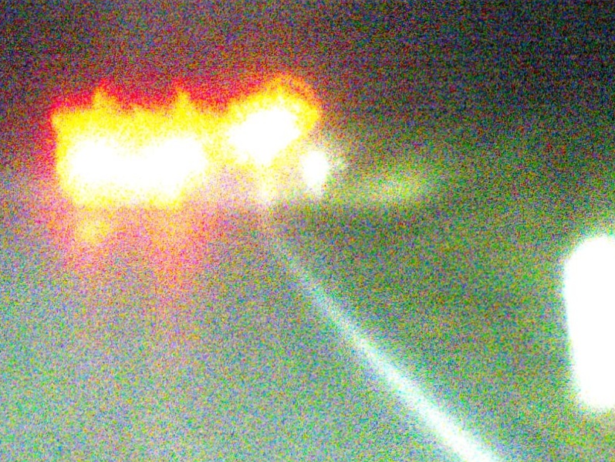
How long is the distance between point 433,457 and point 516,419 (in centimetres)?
196

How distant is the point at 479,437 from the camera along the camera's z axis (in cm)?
1352

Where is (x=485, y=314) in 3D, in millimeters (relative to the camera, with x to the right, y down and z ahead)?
(1395, 647, 20870)

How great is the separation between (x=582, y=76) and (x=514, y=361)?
42721 millimetres

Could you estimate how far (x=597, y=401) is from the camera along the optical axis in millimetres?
14476

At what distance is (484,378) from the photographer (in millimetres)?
16886

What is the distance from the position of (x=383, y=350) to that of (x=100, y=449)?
239 inches

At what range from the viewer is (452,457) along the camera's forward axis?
41.0ft

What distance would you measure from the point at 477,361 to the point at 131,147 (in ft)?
84.6

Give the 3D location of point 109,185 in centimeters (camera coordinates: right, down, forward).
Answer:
(-323, -74, 4296)

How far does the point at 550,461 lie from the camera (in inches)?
476

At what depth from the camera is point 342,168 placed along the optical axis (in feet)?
206

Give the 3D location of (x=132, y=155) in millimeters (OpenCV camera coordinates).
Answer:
(-2847, -1211, 42988)

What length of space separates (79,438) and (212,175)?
30.4 metres

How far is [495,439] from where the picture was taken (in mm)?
12762

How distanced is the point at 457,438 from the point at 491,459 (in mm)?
998

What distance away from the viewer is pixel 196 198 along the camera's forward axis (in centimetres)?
4295

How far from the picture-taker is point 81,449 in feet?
40.7
